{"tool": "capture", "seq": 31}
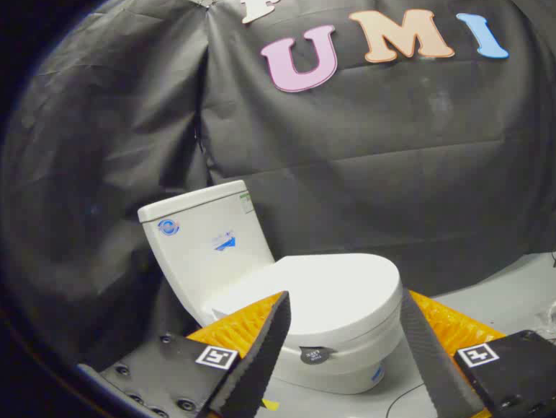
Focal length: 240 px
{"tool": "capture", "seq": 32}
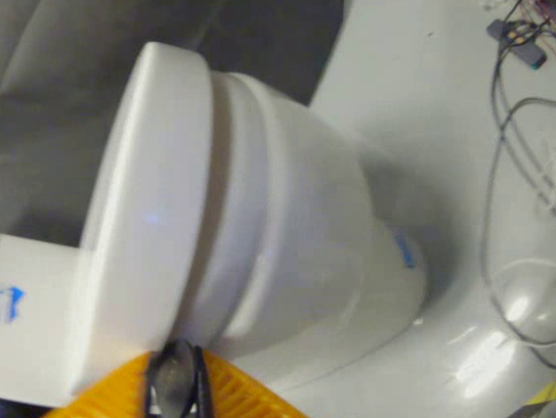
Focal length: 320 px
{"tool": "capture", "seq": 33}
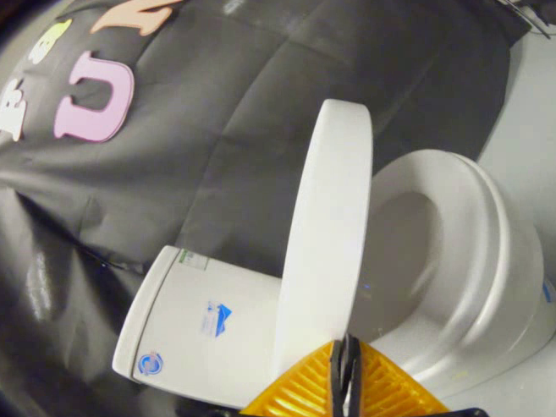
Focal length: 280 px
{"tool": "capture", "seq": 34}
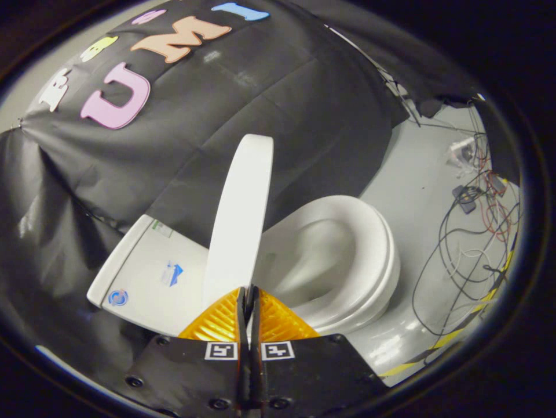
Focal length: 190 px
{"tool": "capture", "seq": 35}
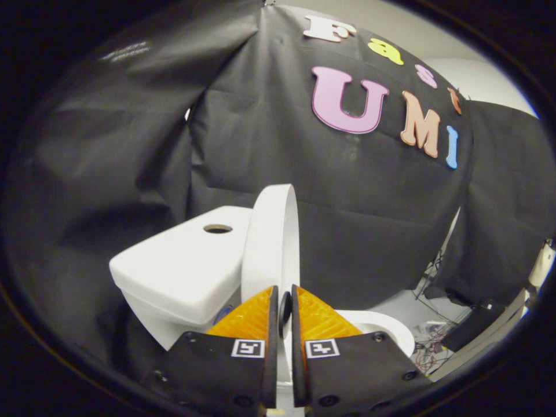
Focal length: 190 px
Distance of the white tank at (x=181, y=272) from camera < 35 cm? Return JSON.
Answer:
{"result": true}
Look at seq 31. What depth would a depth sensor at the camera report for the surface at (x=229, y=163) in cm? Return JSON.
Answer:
{"result_cm": 93.8}
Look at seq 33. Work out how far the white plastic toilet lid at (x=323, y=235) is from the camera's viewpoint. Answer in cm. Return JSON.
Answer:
{"result_cm": 13.8}
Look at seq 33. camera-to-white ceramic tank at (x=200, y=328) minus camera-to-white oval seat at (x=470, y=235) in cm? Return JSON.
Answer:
{"result_cm": 25.1}
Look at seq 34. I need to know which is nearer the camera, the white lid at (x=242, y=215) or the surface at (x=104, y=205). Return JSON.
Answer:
{"result": "white lid at (x=242, y=215)"}
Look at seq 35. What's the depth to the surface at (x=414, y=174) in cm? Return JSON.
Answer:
{"result_cm": 66.8}
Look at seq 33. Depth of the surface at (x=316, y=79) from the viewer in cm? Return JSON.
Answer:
{"result_cm": 58.3}
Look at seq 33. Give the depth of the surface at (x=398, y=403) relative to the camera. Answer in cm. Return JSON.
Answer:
{"result_cm": 7.0}
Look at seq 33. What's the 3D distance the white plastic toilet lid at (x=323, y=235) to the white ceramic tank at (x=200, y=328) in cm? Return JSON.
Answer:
{"result_cm": 39.7}
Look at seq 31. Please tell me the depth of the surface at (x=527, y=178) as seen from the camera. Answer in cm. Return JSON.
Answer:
{"result_cm": 47.1}
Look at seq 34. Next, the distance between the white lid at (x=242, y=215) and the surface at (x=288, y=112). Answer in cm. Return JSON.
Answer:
{"result_cm": 60.8}
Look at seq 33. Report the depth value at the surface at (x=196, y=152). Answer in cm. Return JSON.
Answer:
{"result_cm": 68.2}
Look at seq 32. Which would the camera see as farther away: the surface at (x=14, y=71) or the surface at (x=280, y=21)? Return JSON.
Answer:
{"result": "surface at (x=280, y=21)"}
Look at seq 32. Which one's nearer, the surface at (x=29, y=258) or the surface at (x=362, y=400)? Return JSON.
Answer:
{"result": "surface at (x=362, y=400)"}
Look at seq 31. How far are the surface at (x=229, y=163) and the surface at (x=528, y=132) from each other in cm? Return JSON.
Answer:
{"result_cm": 116.6}
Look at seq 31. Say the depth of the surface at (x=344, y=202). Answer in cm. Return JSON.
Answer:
{"result_cm": 78.1}
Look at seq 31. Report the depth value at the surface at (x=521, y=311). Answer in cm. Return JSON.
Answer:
{"result_cm": 39.2}
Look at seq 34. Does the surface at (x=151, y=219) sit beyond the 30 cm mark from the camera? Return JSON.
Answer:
{"result": true}
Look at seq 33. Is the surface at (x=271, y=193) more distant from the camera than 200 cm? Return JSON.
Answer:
{"result": false}
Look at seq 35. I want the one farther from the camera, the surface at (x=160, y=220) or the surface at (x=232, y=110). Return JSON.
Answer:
{"result": "surface at (x=232, y=110)"}
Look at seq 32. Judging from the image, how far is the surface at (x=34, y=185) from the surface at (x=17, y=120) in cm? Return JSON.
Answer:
{"result_cm": 17.8}
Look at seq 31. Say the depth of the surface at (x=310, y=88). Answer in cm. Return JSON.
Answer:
{"result_cm": 74.6}
